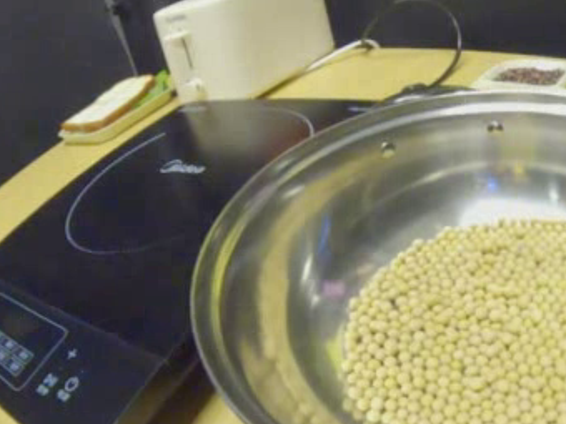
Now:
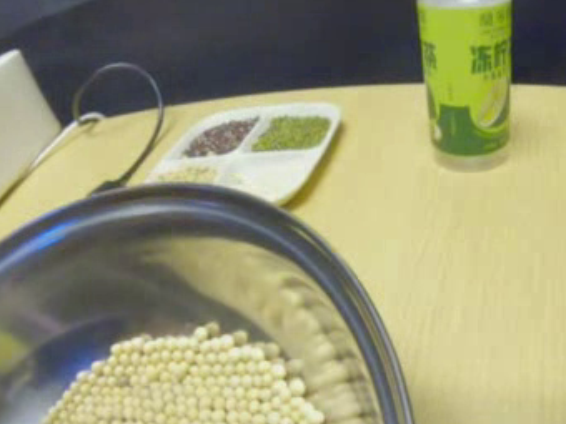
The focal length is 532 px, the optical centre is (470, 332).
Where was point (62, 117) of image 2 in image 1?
[339, 36]
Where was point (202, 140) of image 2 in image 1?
[510, 74]
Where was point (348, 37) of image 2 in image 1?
out of view
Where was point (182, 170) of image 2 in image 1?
[498, 93]
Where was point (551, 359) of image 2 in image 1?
out of view
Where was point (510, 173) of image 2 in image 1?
out of view
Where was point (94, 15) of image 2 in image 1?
out of view
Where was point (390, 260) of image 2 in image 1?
out of view
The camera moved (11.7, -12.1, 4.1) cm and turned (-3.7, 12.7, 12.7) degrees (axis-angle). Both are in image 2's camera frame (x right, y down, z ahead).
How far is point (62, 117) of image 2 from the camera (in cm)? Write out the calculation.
In image 1: (339, 36)
Lens distortion: too large to triangulate
Estimated depth ≈ 55.9 cm
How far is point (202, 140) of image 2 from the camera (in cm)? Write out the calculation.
In image 1: (510, 74)
Lens distortion: too large to triangulate
Estimated depth ≈ 42.9 cm
